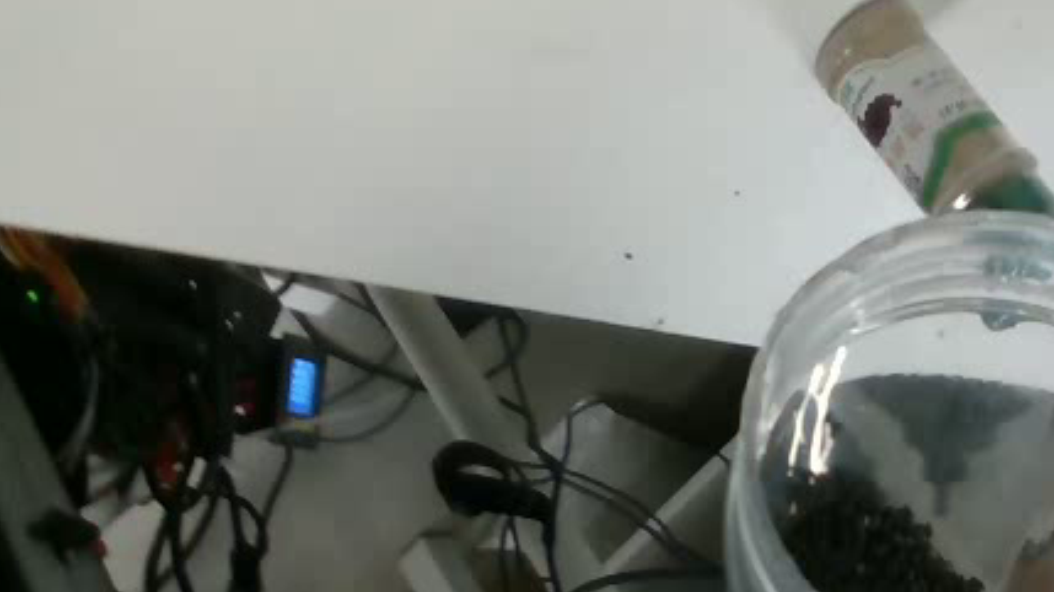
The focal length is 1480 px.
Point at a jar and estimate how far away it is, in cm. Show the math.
Position in the image: (883, 67)
Endpoints: (890, 166), (976, 96)
Size in pixels = √((976 − 890)² + (166 − 96)²) = 111 px
True size ≈ 3.4 cm
Depth = focal length × true size / size in pixels = 1480 × 3.4 / 111 = 45.3 cm
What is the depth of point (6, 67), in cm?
33.3
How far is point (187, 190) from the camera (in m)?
0.391
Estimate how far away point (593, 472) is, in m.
1.787
